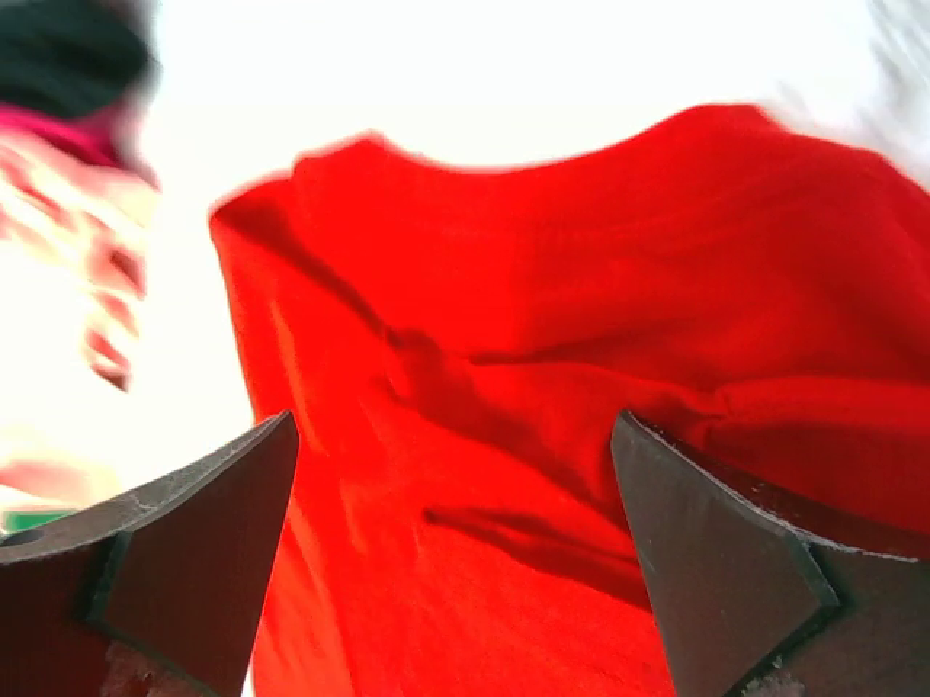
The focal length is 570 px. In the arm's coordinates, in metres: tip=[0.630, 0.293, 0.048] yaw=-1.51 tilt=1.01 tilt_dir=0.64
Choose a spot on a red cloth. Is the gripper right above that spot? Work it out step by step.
Red cloth: pixel (715, 275)
Going straight down, the gripper lands at: (501, 417)
Offset right in the image: about 0.056 m
Offset up in the image: about 0.039 m
Image right, in the arm's axes = (cos(yaw), sin(yaw)) = (cos(-1.51), sin(-1.51)) = (0.061, -0.998)
Image up, in the arm's axes = (-sin(yaw), cos(yaw)) = (0.998, 0.061)
Move = offset right * image right + offset up * image up = 0.056 * (0.061, -0.998) + 0.039 * (0.998, 0.061) = (0.042, -0.054) m
Target = tip + move = (0.630, 0.293) + (0.042, -0.054) = (0.672, 0.239) m
Length of the move = sqrt(0.042^2 + (-0.054)^2) = 0.068 m
Lined up (within 0.02 m)? 0.068 >= 0.02, so no
